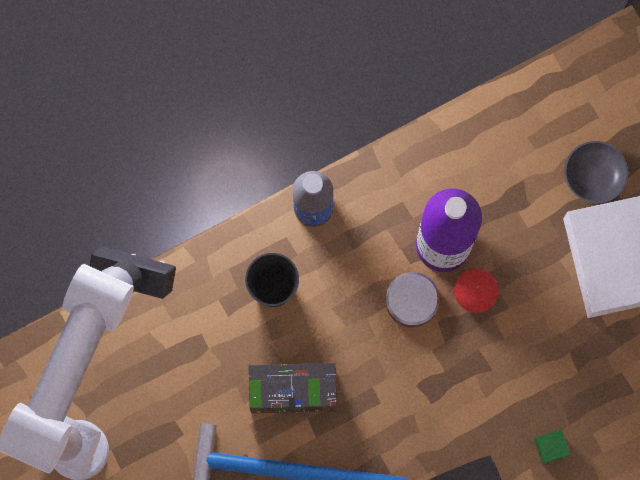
Input: Less than 1.9 m between the lens and the box at pixel x=292, y=388? (yes/no)
Output: No
Input: Camera-to-spot at pixel x=506, y=353 range? (in m) Round it.
Output: Around 3.2 m
Input: Measure the straight-line distance from the bottle at pixel x=448, y=229 to the spot at pixel x=619, y=295. (in m) Round it.
Output: Around 0.4 m
Input: Length of the straight line joining the box at pixel x=292, y=388 and the block at pixel x=552, y=446? (in m) Round it.
Output: Around 0.4 m
Input: Looking at this photo, what's the depth of the bottle at pixel x=448, y=229? (in m) Round it.
Output: Around 2.9 m
Input: Find the distance between the spot at pixel x=166, y=433 and the camera. (in m) Round it.
Output: Around 3.2 m
